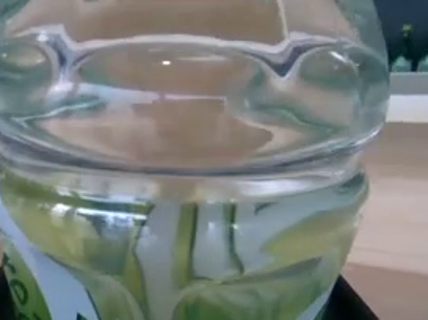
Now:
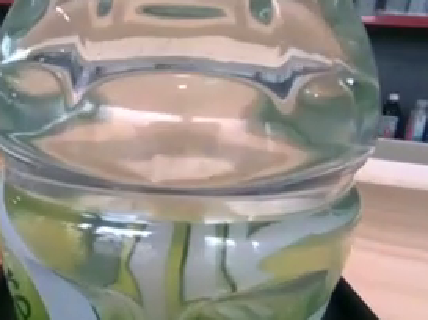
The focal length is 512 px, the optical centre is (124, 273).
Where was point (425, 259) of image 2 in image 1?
out of view
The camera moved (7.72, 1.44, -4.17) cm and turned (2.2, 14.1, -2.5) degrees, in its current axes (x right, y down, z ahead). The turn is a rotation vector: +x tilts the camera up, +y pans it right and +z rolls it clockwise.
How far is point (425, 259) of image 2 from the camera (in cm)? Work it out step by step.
In image 1: out of view, so can't triangulate
Depth by eye ≈ 44.3 cm
